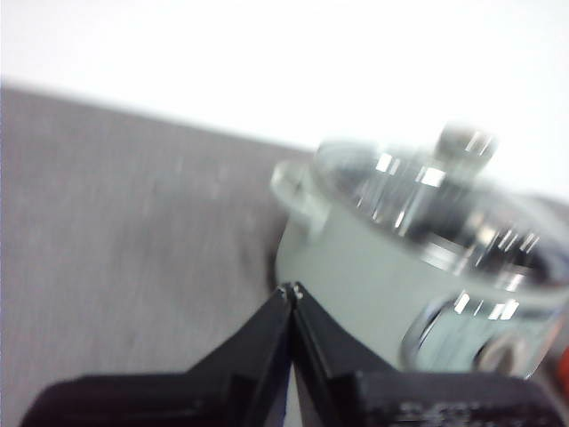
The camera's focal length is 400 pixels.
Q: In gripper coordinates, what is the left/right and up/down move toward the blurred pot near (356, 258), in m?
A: right 0.047, then down 0.061
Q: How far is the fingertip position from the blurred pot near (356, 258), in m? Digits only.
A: 0.167
